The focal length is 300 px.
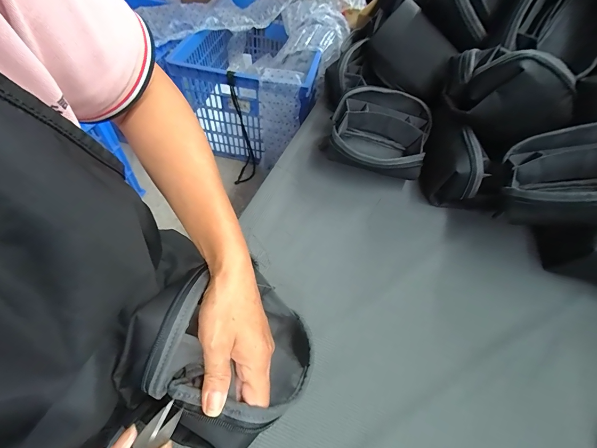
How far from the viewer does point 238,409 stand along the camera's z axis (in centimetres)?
21.9

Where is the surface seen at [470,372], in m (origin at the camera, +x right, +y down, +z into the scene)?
(0.218, 0.187, 0.374)

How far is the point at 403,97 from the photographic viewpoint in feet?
1.71

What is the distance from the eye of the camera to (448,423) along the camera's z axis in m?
0.35

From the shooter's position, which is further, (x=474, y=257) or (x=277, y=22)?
(x=277, y=22)

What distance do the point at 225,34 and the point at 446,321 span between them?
2376mm

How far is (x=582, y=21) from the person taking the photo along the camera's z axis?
418mm

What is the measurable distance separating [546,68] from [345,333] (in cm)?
42.5

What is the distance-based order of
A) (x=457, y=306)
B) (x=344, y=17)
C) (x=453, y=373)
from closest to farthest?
(x=453, y=373), (x=457, y=306), (x=344, y=17)

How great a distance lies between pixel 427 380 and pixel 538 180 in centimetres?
31.6

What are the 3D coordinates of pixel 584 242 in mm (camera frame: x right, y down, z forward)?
(379, 25, 392)

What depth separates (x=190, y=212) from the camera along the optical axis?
260 millimetres

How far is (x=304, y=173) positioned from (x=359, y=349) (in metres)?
0.32

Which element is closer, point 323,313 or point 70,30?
point 70,30

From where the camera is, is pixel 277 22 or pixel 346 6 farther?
pixel 277 22

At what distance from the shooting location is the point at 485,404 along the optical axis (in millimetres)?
355

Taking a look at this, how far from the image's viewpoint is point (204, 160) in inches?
10.63

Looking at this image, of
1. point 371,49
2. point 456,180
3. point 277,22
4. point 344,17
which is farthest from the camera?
point 277,22

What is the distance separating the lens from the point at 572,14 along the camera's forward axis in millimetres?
430

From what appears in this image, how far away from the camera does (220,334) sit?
0.22 meters

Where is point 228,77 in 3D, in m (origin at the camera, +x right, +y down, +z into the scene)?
(-0.336, -0.704, 1.420)

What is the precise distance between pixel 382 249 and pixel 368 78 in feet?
1.24

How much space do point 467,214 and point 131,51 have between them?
0.51 m
